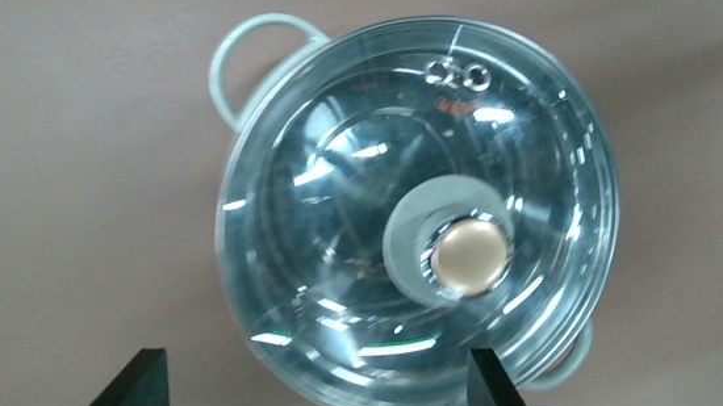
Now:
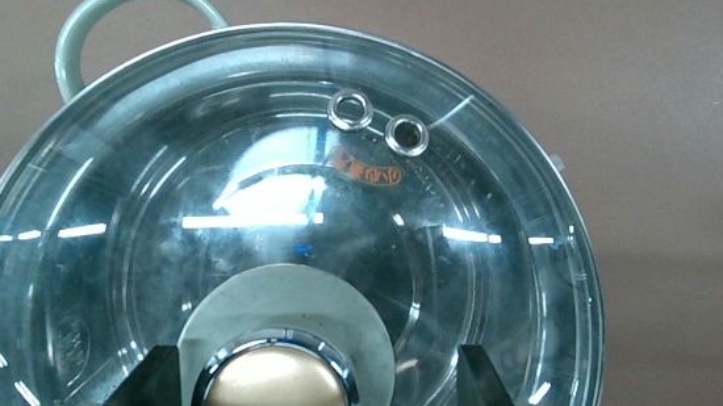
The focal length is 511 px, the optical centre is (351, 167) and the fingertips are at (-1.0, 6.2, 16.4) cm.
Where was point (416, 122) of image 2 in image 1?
[481, 67]
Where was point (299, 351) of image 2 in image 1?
[471, 221]
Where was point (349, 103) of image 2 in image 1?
[437, 66]
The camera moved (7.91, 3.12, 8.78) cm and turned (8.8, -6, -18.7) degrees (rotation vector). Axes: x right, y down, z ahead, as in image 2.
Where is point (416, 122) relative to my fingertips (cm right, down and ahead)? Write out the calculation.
In image 1: (481, 67)
Lens distortion: small
With the camera's turn undone = (481, 67) rotated by (-8.8, 6, 18.7) degrees = (550, 200)
Parallax in x = 550 - 416 = 134 px
Pixels from centre = 550 - 351 = 199 px
Depth = (focal length * move right - pixels from centre * move ahead) / parallax = (511 * 7.91 - 199 * 8.78) / 134 = (4042.01 - 1747.22) / 134 = 2294.79 / 134 = 17.1 cm
Right of the camera = (x - centre x) * depth / focal length = (416 - 351) * 17.1 / 511 = 2.2 cm
Down from the camera = (y - centre y) * depth / focal length = (122 - 167) * 17.1 / 511 = -1.5 cm
Offset = (right, down, depth) - fingertips = (2.2, -1.5, 17.1) - (-1.0, 6.2, 16.4) = (3.2, -7.7, 0.7) cm
Between the fingers? no
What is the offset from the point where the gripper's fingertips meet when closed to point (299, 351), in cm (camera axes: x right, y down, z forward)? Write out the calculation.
In image 1: (471, 221)
Lens distortion: small
With the camera's turn undone = (471, 221) rotated by (-8.8, 6, 18.7) degrees = (495, 351)
Parallax in x = 495 - 299 = 196 px
Pixels from centre = 495 - 351 = 144 px
Depth = (focal length * move right - pixels from centre * move ahead) / parallax = (511 * 7.91 - 144 * 8.78) / 196 = (4042.01 - 1264.32) / 196 = 2777.69 / 196 = 14.2 cm
Right of the camera = (x - centre x) * depth / focal length = (299 - 351) * 14.2 / 511 = -1.4 cm
Down from the camera = (y - centre y) * depth / focal length = (351 - 167) * 14.2 / 511 = 5.1 cm
Offset = (right, down, depth) - fingertips = (-1.4, 5.1, 14.2) - (-1.0, 6.2, 16.4) = (-0.4, -1.1, -2.2) cm
Between the fingers? maybe
